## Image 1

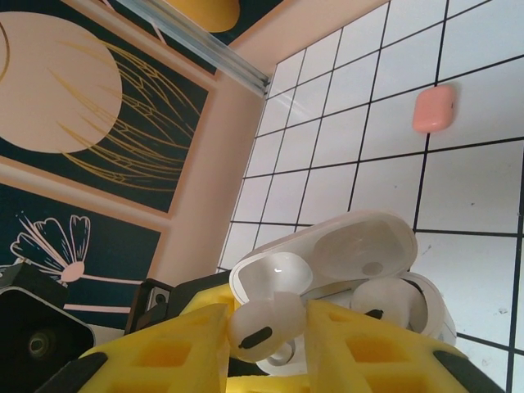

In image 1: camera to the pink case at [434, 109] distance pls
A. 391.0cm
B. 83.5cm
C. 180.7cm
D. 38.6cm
D
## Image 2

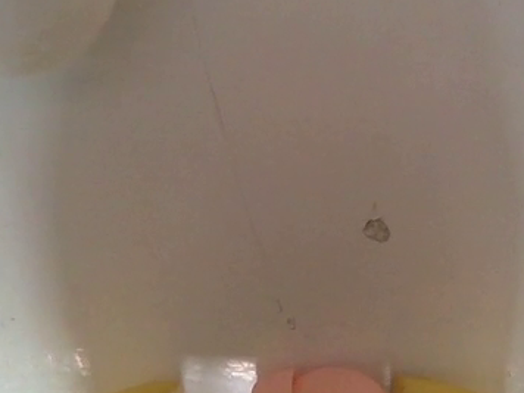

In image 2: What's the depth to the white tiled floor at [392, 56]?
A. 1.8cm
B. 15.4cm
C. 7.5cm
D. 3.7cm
C
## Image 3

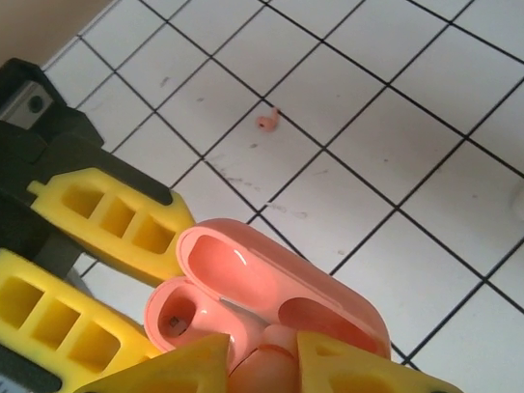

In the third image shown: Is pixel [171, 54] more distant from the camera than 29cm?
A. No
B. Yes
B
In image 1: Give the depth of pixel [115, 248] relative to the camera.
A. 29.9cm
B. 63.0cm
B
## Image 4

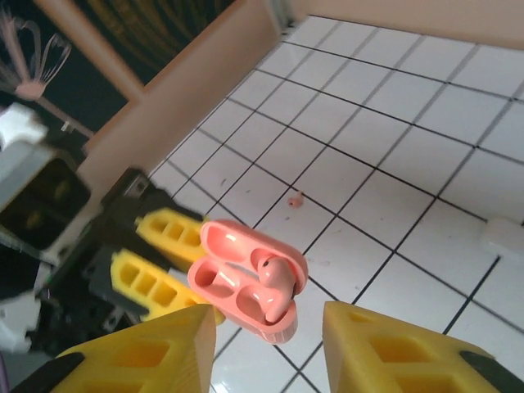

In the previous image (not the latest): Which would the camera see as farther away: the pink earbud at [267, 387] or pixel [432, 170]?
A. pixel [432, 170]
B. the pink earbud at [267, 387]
A
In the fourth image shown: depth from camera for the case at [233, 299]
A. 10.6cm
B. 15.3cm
B
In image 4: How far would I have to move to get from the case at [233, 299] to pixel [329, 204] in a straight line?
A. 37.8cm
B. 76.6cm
A
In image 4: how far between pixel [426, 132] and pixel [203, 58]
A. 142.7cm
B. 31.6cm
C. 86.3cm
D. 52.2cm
D
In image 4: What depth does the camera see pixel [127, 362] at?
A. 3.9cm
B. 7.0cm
B
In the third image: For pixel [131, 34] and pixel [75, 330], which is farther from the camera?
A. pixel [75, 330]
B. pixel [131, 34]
B
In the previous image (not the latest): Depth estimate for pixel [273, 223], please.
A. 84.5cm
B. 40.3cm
B
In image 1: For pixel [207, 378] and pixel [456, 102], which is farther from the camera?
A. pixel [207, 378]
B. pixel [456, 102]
B
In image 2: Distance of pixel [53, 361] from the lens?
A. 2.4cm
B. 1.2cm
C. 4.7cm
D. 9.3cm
D
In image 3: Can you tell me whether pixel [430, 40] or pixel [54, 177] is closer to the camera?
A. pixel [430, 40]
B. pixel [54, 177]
B
